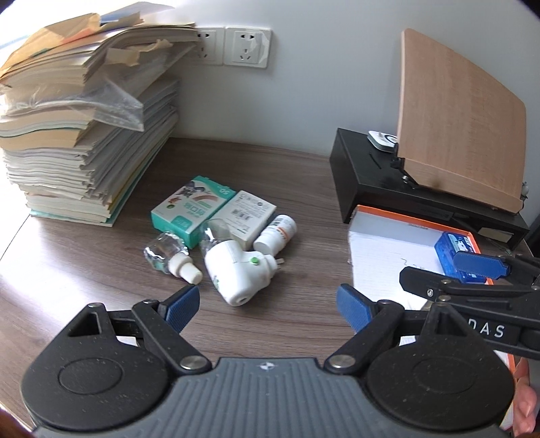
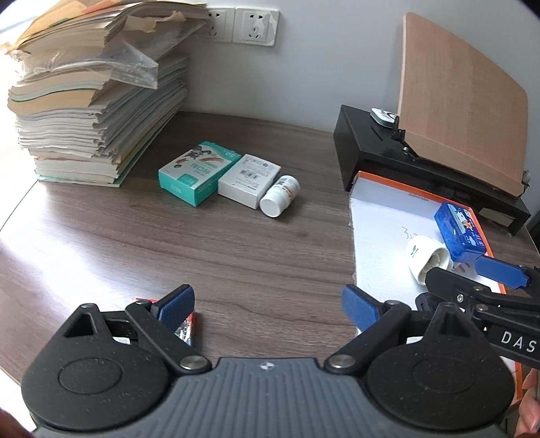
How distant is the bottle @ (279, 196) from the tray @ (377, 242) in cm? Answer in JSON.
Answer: {"result_cm": 14.7}
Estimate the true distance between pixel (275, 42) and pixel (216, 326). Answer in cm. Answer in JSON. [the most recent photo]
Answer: {"result_cm": 50.2}
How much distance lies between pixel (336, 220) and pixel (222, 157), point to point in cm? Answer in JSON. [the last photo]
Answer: {"result_cm": 18.5}
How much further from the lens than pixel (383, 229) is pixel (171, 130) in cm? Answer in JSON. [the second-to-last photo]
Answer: {"result_cm": 13.6}
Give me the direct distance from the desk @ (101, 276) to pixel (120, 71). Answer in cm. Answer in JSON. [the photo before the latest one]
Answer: {"result_cm": 24.4}
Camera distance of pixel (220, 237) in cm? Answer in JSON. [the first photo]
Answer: {"result_cm": 26.6}
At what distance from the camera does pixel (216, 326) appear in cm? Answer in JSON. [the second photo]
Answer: {"result_cm": 22.5}
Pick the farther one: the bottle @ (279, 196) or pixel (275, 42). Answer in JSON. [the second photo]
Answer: {"result": "pixel (275, 42)"}
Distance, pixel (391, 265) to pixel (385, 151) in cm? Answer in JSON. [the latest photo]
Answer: {"result_cm": 17.4}
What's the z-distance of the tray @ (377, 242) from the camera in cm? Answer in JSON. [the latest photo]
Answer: {"result_cm": 31.9}
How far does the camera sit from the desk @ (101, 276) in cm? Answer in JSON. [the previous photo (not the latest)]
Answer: {"result_cm": 26.3}
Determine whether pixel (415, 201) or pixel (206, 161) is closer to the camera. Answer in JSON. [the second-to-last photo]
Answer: {"result": "pixel (415, 201)"}
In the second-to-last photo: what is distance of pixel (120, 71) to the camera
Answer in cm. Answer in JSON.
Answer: {"result_cm": 19.4}
